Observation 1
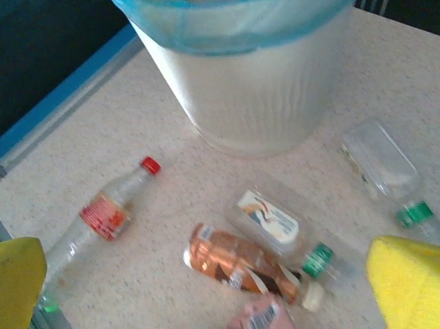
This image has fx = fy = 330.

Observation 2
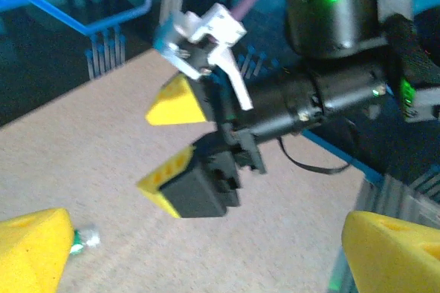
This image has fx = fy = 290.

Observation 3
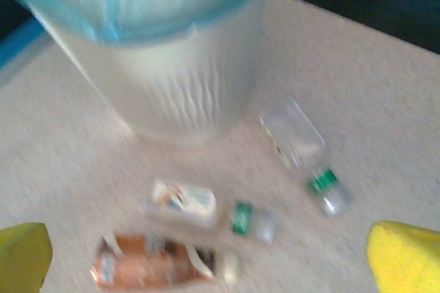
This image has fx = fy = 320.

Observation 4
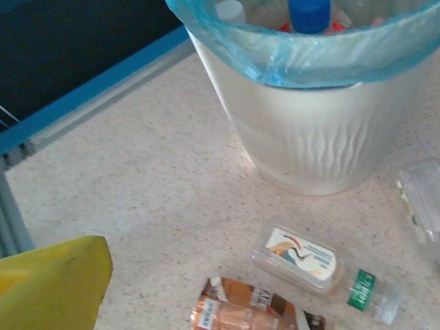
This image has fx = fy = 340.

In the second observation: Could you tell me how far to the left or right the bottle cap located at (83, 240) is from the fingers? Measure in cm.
19 centimeters left.
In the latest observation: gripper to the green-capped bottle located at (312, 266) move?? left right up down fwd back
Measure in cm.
4 centimeters right, 22 centimeters down and 19 centimeters forward.
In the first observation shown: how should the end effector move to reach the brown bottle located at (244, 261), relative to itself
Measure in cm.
5 centimeters right, 23 centimeters down and 20 centimeters forward.
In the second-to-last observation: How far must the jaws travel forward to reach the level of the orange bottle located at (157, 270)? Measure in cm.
17 centimeters.
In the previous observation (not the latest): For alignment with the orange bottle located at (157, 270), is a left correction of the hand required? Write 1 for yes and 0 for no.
1
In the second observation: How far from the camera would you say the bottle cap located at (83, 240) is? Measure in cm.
46 centimeters.
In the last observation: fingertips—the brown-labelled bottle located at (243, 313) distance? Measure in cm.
29 centimeters.
